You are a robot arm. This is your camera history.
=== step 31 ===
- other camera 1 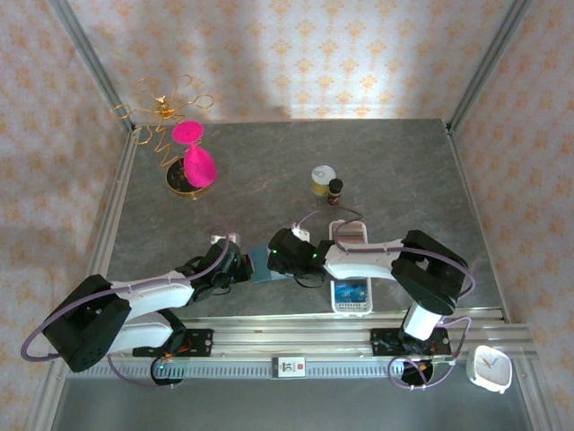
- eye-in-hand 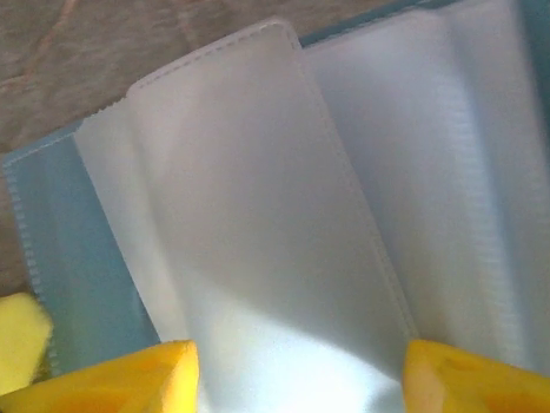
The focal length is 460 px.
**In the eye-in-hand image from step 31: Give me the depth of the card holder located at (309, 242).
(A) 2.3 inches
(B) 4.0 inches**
B

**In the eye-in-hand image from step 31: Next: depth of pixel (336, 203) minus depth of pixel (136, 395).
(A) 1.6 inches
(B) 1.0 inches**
B

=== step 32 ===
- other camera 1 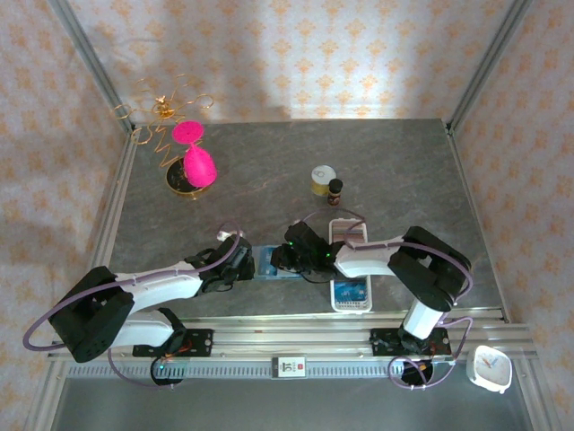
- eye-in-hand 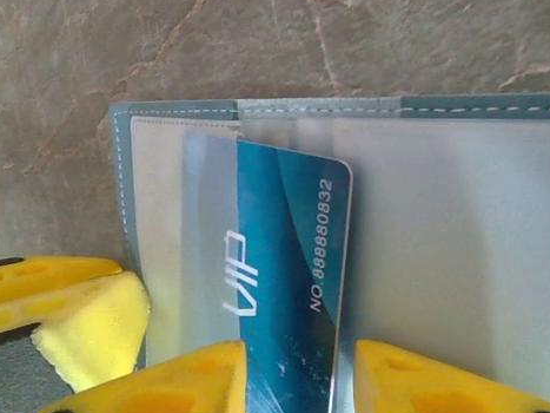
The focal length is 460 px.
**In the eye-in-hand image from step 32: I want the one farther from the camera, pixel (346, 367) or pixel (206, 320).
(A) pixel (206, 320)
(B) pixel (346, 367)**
A

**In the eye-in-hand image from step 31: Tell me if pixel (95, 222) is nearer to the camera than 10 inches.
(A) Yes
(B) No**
A

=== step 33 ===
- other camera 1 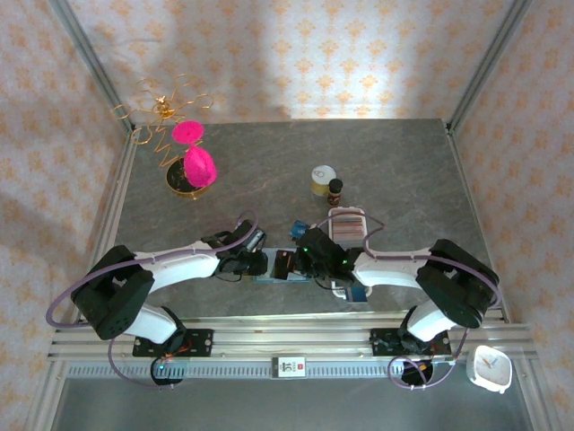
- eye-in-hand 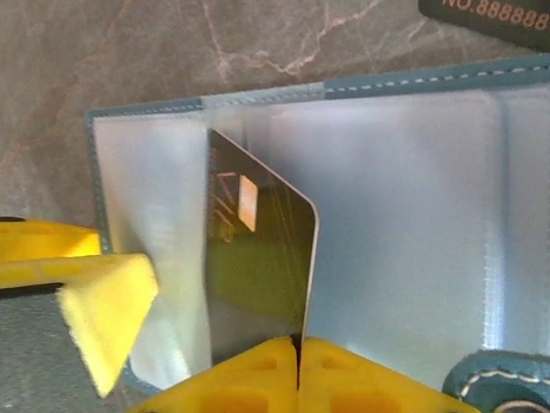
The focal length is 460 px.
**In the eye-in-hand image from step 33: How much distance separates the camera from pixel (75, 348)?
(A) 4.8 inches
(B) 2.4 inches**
A

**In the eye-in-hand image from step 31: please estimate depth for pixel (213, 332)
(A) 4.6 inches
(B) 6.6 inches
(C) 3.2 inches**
A

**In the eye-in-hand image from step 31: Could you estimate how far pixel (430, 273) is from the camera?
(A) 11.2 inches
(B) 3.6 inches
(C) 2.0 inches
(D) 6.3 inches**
B

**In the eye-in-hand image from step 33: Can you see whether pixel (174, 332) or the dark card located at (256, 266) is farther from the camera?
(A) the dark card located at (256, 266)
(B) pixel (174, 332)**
B

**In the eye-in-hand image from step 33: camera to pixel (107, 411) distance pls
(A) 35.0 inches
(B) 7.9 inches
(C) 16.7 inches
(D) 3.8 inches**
B

